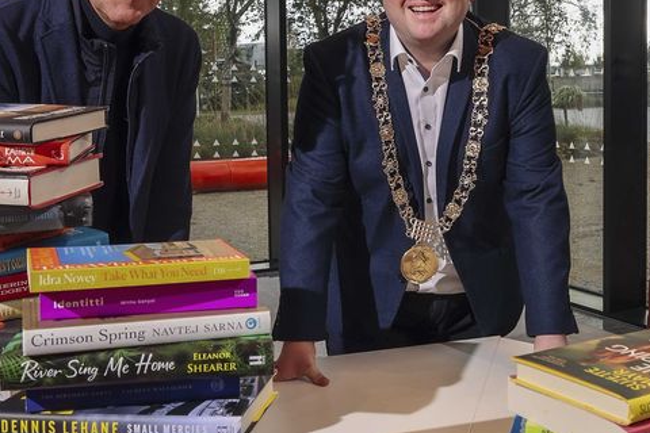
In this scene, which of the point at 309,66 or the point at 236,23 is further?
the point at 236,23

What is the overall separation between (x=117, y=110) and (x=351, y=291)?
0.66 metres

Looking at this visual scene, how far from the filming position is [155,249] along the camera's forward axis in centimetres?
124

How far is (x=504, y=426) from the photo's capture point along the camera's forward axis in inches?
64.1

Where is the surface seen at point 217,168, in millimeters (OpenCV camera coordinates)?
(-661, -301, 6220)

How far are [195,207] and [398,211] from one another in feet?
13.7

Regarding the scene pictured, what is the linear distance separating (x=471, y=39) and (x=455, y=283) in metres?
0.58

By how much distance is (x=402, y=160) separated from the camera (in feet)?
7.27

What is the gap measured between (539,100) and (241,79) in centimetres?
407

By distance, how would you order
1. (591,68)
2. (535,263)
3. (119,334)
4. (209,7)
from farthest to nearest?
(209,7)
(591,68)
(535,263)
(119,334)

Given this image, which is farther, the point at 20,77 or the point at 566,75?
the point at 566,75

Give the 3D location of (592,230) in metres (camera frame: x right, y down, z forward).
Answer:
(1.38, 0.07, 4.90)

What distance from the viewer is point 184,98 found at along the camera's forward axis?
2419mm

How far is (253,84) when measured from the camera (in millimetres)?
6084

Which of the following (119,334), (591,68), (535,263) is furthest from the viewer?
(591,68)

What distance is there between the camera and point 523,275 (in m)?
2.07

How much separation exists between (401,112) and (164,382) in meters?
1.19

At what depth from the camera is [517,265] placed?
2.19 m

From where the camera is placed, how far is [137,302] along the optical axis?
45.7 inches

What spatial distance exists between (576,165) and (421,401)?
137 inches

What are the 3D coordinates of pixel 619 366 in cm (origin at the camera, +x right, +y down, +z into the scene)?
(33, 17, 105)

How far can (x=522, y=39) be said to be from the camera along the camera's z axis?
2.26 m
